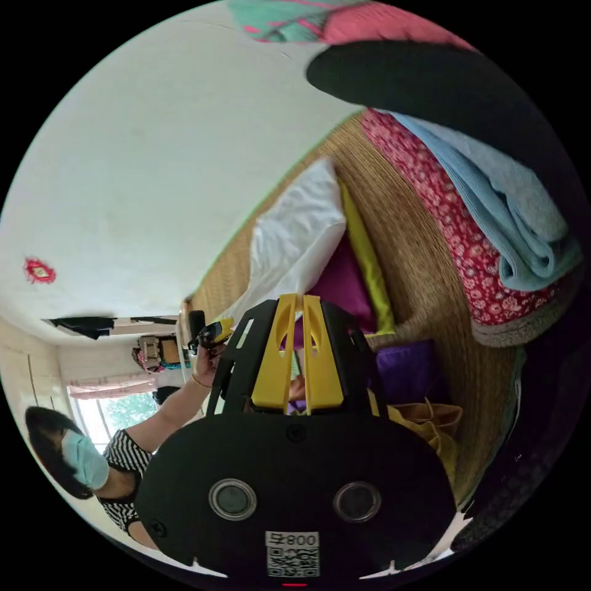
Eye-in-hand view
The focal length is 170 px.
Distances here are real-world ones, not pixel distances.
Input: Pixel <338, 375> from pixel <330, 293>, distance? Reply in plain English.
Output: roughly 24.1 cm
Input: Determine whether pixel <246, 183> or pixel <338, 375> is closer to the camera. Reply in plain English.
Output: It's pixel <338, 375>.
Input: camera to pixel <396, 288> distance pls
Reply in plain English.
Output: I'd say 25.5 cm.
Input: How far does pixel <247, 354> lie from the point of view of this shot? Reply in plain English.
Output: It's 7.6 cm away.
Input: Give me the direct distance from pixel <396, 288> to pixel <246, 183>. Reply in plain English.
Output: The distance is about 47.1 cm.
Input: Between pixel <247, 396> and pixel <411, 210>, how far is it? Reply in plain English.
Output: 32.2 cm or so.
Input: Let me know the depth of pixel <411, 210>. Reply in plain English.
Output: 22.5 cm, roughly.
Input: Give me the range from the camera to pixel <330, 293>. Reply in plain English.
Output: About 30.3 cm from the camera.
